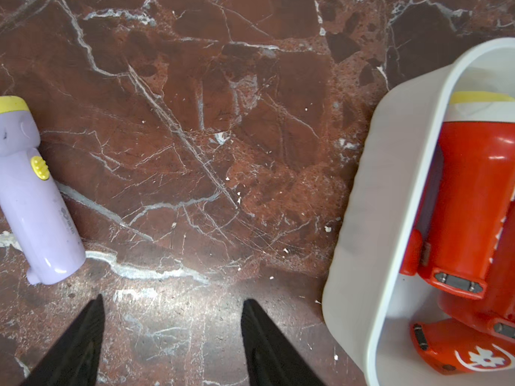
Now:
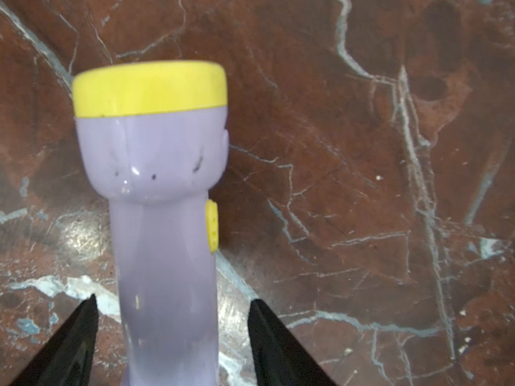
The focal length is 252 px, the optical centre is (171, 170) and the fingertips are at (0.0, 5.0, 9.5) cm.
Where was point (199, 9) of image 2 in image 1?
[18, 73]
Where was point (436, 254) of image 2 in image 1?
[194, 151]
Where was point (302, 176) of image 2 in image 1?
[102, 134]
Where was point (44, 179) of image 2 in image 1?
out of view
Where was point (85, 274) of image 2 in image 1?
[4, 230]
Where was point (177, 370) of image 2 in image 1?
[43, 247]
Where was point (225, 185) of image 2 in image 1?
[64, 153]
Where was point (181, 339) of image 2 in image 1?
[35, 222]
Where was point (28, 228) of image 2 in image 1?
out of view
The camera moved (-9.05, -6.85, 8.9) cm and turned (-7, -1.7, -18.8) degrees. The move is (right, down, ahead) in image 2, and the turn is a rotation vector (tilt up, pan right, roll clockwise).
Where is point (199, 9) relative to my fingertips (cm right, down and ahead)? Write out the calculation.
Match in image 1: (18, 73)
Lens distortion: small
With the camera's turn undone = (18, 73) rotated by (7, 1.7, 18.8) degrees = (64, -8)
Parallax in x = 64 - 199 = -135 px
Pixels from centre = 64 - 171 = -107 px
Depth = (focal length × move right - pixels from centre × move ahead) / parallax = (252 × (-9.05) - (-107) × 8.9) / (-135) = (-2280.6 - (-952.3)) / (-135) = -1328.3 / (-135) = 9.8 cm
Right of the camera ≈ 1.1 cm
Down from the camera ≈ -5.9 cm
From the fingertips = (right, down, depth) - fingertips = (1.1, -5.9, 9.8) - (0.0, 5.0, 9.5) = (1.1, -10.9, 0.3) cm
Between the fingers? no
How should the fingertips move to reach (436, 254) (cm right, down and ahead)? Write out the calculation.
Match in image 1: (194, 151)
Lens distortion: small
With the camera's turn undone = (194, 151) rotated by (7, 1.7, 18.8) degrees = (212, 130)
Parallax in x = 212 - 436 = -224 px
Pixels from centre = 212 - 171 = 41 px
Depth = (focal length × move right - pixels from centre × move ahead) / parallax = (252 × (-9.05) - 41 × 8.9) / (-224) = (-2280.6 - 364.9) / (-224) = -2645.5 / (-224) = 11.8 cm
Right of the camera ≈ 12.5 cm
Down from the camera ≈ 3.7 cm
From the fingertips = (right, down, depth) - fingertips = (12.5, 3.7, 11.8) - (0.0, 5.0, 9.5) = (12.5, -1.3, 2.3) cm
Between the fingers? no
